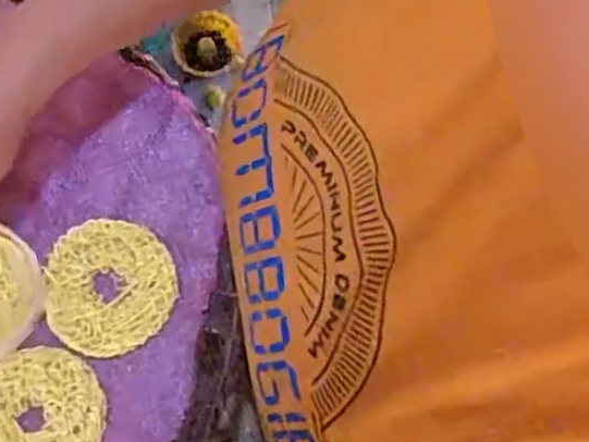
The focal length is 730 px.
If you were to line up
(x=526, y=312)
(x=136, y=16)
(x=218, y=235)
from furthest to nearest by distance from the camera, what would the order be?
1. (x=218, y=235)
2. (x=136, y=16)
3. (x=526, y=312)

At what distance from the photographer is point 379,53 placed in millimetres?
284

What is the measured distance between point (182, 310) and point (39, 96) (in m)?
0.148

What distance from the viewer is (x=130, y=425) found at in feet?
1.371

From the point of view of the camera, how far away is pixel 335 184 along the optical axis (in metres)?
0.309

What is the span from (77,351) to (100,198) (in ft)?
0.306

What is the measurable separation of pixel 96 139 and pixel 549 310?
12.24 inches

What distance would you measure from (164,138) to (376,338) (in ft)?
0.746

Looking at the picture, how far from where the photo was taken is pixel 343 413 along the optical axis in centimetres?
30.1

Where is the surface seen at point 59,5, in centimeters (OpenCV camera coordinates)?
(-12.6, -11.5, 38.7)

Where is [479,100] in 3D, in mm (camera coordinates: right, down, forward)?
(61, -40, 249)

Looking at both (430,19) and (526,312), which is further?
(430,19)

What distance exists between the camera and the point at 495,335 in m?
0.242

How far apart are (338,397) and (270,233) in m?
0.084

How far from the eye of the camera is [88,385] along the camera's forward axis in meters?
0.417

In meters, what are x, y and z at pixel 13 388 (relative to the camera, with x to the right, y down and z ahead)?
(-0.162, 0.097, 0.412)

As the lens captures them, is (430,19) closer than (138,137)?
Yes

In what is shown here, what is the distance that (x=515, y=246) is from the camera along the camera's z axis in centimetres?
23.7

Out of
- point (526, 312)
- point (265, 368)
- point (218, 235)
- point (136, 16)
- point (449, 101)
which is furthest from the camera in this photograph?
point (218, 235)

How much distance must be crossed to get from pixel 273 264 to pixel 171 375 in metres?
0.128

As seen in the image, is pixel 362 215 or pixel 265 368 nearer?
pixel 362 215

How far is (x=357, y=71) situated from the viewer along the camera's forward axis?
0.962ft

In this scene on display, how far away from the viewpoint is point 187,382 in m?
0.428
